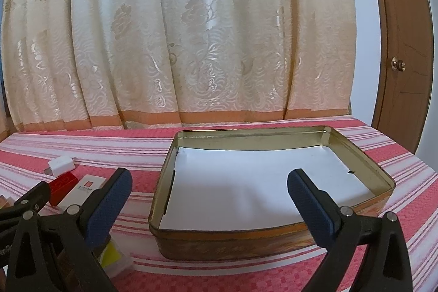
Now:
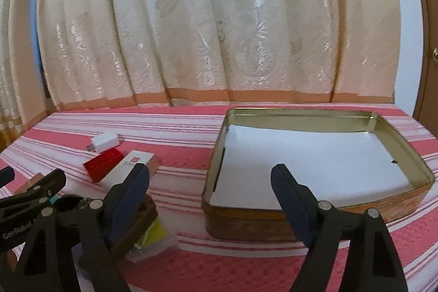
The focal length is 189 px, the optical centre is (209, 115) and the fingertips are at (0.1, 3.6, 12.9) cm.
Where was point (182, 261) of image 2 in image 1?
[138, 282]
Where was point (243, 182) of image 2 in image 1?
[193, 204]
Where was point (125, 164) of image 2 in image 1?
[79, 189]
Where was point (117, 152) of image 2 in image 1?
[73, 176]
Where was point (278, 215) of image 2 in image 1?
[226, 236]
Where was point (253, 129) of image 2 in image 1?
[203, 151]
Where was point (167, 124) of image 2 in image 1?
[120, 147]
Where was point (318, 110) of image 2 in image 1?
[269, 129]
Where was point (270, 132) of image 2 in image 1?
[220, 153]
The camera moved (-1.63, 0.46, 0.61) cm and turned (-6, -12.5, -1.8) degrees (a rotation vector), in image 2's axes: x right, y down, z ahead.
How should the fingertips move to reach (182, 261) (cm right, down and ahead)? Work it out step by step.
In image 1: (138, 282)
Lens distortion: too large to triangulate
Depth ≈ 13.1 cm
Right of the camera ≈ -2.5 cm
Down from the camera ≈ 13.2 cm
From the fingertips = (right, down, depth) − fingertips = (-2.5, 13.2, 13.1) − (0.1, 3.6, 12.9) = (-2.6, 9.6, 0.2) cm
If I closed now, would that point be between the fingertips? no
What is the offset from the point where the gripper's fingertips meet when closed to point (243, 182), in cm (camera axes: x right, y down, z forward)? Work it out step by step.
In image 1: (193, 204)
Lens distortion: too large to triangulate
Depth ≈ 21.5 cm
Right of the camera ≈ 4.1 cm
Down from the camera ≈ 8.2 cm
From the fingertips = (right, down, depth) − fingertips = (4.1, 8.2, 21.5) − (0.1, 3.6, 12.9) = (4.0, 4.6, 8.6) cm
If I closed now, would that point be between the fingertips? no
